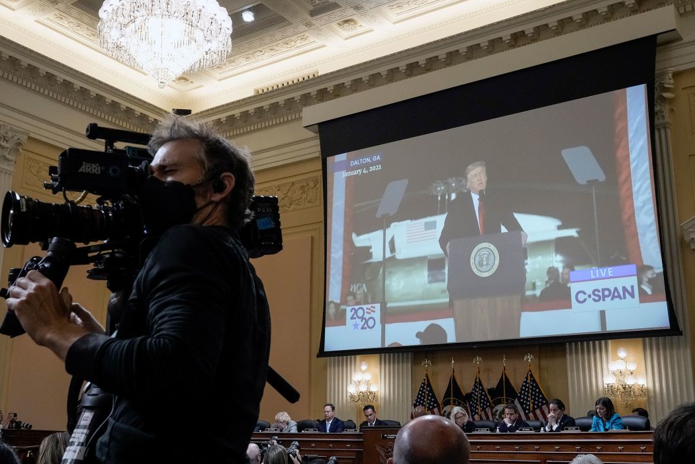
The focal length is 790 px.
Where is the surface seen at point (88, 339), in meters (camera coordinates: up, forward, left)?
(-0.17, 1.24, 0.41)

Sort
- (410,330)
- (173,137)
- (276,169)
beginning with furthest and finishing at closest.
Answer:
(276,169) → (410,330) → (173,137)

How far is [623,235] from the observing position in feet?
30.5

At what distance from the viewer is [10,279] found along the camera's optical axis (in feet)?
4.88

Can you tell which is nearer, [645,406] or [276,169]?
[645,406]

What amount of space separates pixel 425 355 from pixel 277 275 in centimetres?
306

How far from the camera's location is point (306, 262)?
12.5m

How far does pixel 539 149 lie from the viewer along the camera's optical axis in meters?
10.2

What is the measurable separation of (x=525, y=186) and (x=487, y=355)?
2.25 m

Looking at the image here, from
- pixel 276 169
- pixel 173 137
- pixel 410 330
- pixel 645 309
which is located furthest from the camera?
pixel 276 169

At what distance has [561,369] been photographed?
989cm

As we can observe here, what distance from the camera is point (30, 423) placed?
1142 centimetres

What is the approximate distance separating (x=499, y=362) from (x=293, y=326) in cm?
345

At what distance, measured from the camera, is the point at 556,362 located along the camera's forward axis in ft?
32.6

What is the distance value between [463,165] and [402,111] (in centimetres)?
143

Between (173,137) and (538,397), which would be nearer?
(173,137)

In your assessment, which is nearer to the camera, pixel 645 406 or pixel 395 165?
pixel 645 406

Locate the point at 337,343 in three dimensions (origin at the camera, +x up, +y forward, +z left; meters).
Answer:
(-1.59, 11.29, 0.15)

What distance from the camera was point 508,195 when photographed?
33.7 feet

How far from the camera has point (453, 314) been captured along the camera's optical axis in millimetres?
10367

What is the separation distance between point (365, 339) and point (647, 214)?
4.04 m

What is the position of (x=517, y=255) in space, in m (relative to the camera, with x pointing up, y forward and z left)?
(-0.29, 10.01, -2.14)

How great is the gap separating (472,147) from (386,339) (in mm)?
2866
